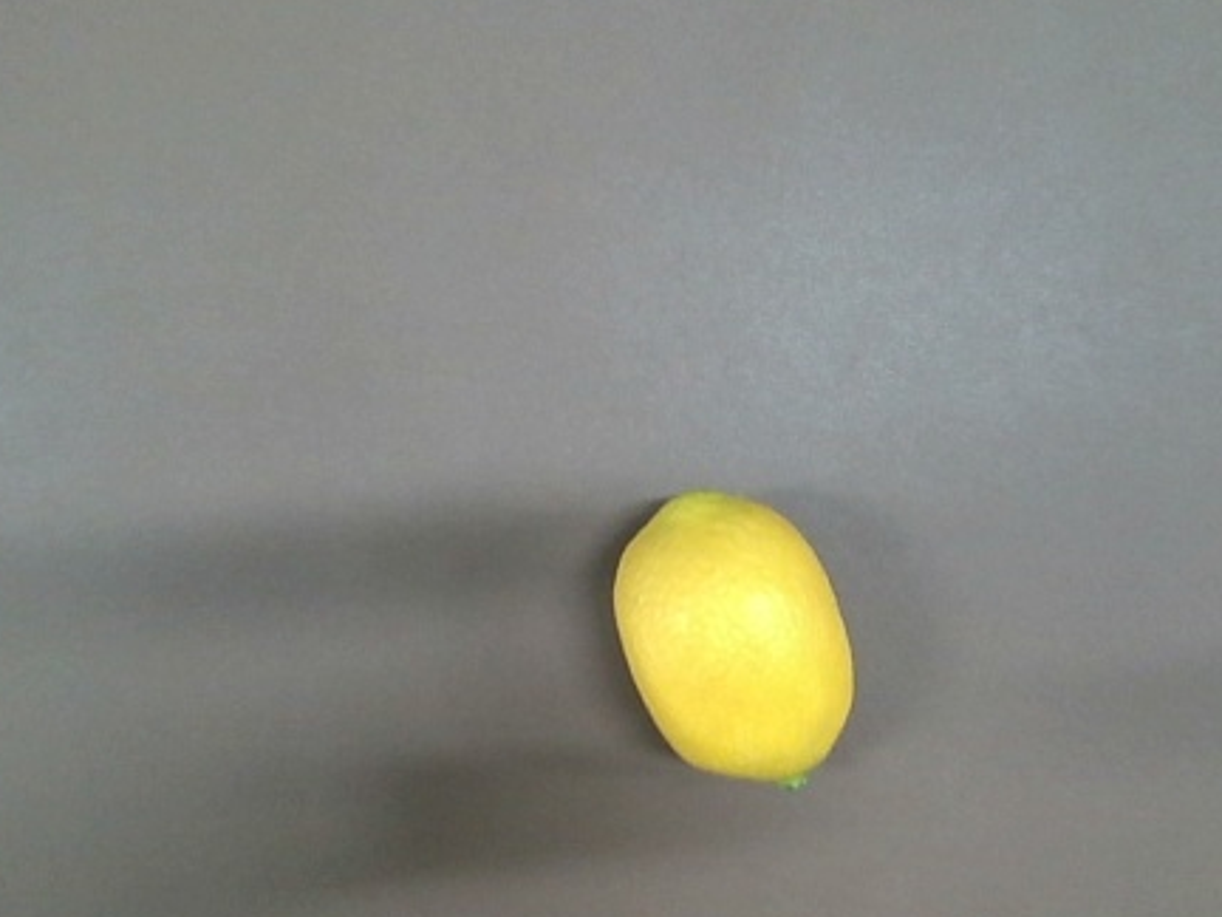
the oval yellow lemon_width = 2.3 in
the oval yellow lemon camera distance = 11.2 in
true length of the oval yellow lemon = 3.3 in
